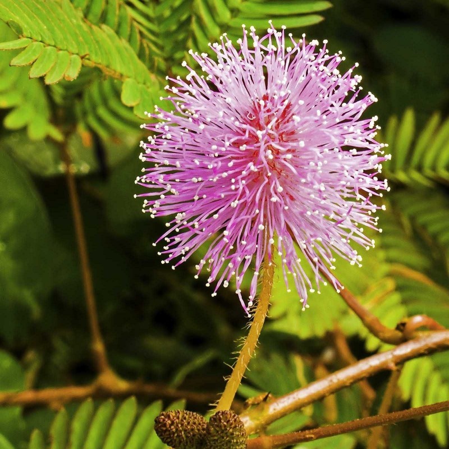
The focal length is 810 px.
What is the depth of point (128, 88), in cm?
6.6
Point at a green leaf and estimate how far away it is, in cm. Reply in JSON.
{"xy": [28, 54], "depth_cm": 5.9}
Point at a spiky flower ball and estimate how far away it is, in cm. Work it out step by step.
Pixel: (264, 162)
Opposite edges: (246, 310), (282, 30)
Size in the image = sqrt((282 - 246)^2 + (310 - 30)^2) = 282 px
True size: about 2.2 cm
Depth = focal length * true size / size in the image = 810 * 2.2 / 282 = 6.3 cm
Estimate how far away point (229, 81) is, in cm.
6.1
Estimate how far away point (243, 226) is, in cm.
6.2
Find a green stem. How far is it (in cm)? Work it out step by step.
Pixel: (250, 339)
Opposite edges: (225, 409), (273, 264)
Size in the image = sqrt((273 - 225)^2 + (409 - 264)^2) = 153 px
True size: about 1.1 cm
Depth = focal length * true size / size in the image = 810 * 1.1 / 153 = 5.8 cm
